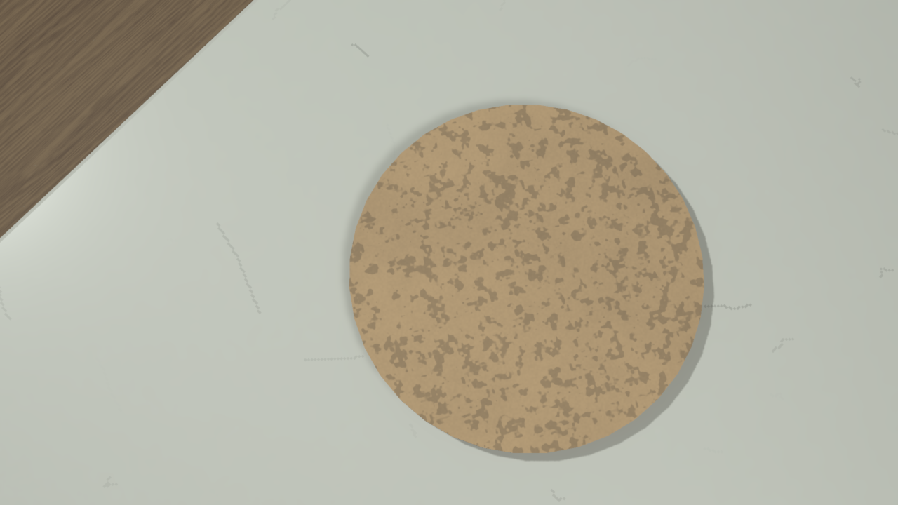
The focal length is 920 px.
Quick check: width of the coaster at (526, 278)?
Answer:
A gripper closing on the coaster at (526, 278) needs an opening of about 9.4 centimeters.
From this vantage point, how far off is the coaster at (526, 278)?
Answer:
The distance between the lens and the coaster at (526, 278) is 24.5 centimeters.
